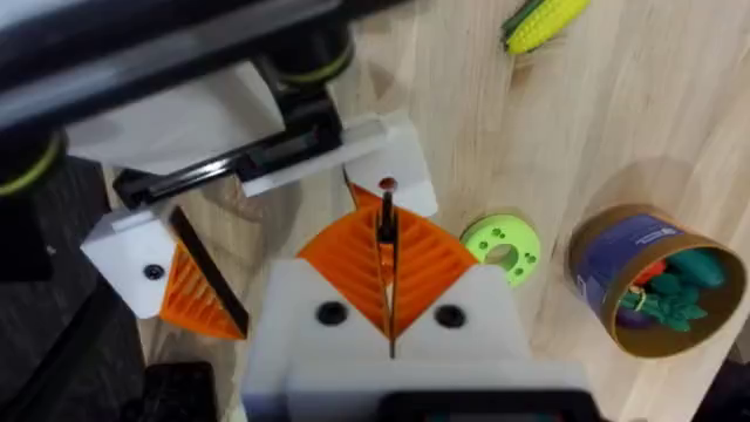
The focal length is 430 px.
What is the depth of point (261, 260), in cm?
43.5
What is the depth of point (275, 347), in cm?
13.4
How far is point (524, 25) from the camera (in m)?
0.350
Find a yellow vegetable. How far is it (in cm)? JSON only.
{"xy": [524, 41], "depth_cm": 35.4}
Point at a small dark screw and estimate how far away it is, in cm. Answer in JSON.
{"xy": [449, 314], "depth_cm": 13.8}
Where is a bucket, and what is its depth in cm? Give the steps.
Position in the image: (626, 240)
Edge pixels: (612, 209), (705, 340)
Size in pixels = sqrt((705 - 612)^2 + (340 - 209)^2) = 161 px
True size ≈ 15.9 cm
Distance = focal length * true size / size in pixels = 430 * 15.9 / 161 = 42.5 cm
